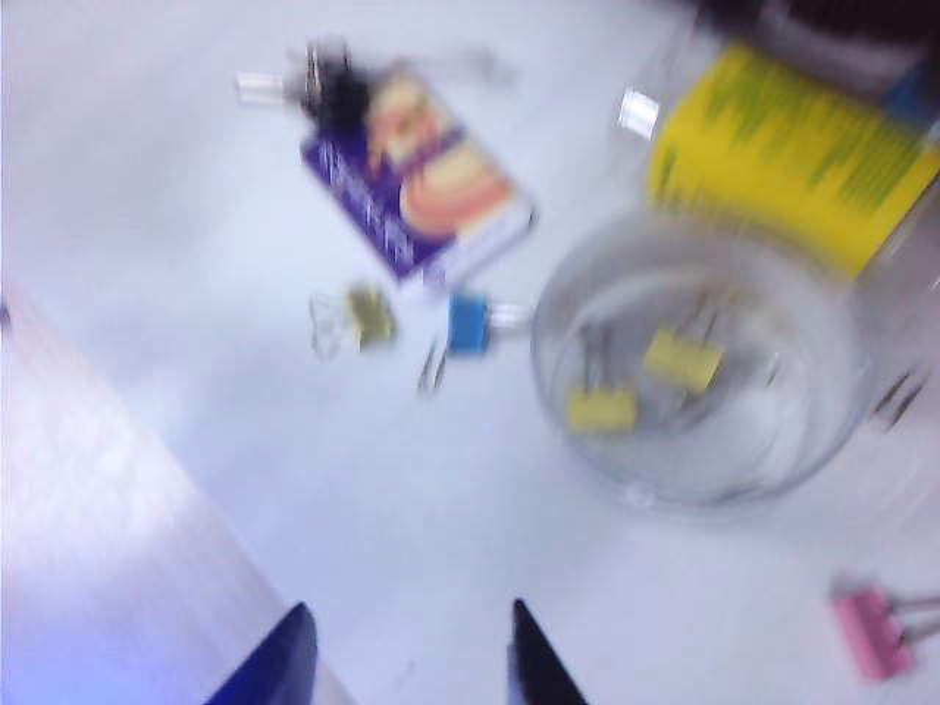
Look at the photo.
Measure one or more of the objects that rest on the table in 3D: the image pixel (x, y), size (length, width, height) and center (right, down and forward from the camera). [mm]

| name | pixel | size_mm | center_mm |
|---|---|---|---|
| clear glass bowl | [792, 384] | [124, 103, 42] | [77, -2, 243] |

